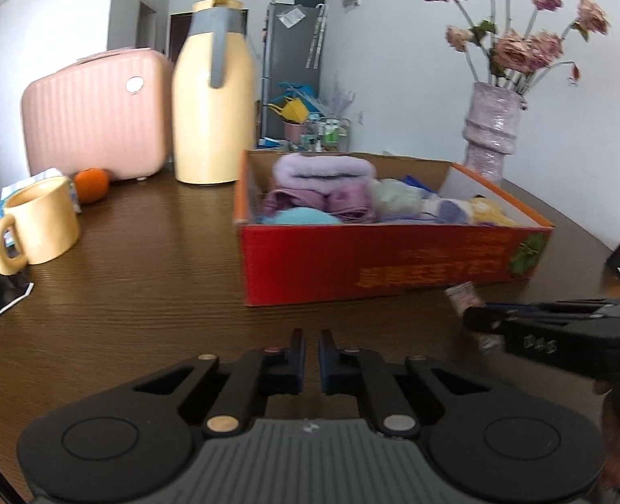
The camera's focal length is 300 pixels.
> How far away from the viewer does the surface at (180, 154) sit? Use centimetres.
44.4 cm
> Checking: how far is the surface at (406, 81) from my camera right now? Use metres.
1.281 m
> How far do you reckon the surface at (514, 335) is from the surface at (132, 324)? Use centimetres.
27.1 cm
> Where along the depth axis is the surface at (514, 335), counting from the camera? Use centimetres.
15.3 cm
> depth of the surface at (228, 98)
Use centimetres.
39.7 cm
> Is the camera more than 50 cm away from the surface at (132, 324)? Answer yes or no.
no
